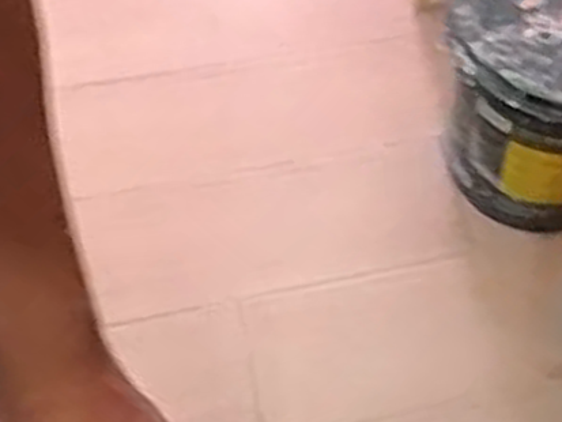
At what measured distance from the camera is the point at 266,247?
1.461 metres

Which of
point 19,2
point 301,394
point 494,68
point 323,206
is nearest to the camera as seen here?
point 19,2

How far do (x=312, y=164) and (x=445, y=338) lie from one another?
1.064ft

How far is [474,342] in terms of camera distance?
136.1 centimetres

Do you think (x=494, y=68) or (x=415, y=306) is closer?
(x=494, y=68)

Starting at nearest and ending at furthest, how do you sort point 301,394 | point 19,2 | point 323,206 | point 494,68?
1. point 19,2
2. point 494,68
3. point 301,394
4. point 323,206

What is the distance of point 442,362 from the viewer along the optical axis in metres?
1.350

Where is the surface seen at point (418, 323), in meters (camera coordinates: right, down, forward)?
(0.181, 0.149, 1.379)

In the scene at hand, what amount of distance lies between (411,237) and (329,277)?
0.404 ft

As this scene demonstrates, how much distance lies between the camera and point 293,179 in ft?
4.929

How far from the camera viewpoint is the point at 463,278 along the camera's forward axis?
139.4 cm

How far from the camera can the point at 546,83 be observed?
45.23 inches

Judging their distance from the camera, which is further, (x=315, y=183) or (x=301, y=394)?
(x=315, y=183)

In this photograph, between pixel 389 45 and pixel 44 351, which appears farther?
pixel 389 45

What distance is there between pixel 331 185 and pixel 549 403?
42.8 centimetres

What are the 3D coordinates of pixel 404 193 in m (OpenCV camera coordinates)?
(0.173, -0.023, 1.456)

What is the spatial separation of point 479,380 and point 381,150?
0.365 m

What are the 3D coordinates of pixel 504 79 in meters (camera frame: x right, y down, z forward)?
(0.255, -0.150, 1.171)

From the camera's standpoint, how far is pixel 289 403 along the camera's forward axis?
4.389 ft

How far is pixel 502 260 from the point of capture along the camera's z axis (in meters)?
1.397

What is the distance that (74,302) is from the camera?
1.543 feet

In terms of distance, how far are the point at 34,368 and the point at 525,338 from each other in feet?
3.240

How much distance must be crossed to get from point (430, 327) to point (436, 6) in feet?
1.506
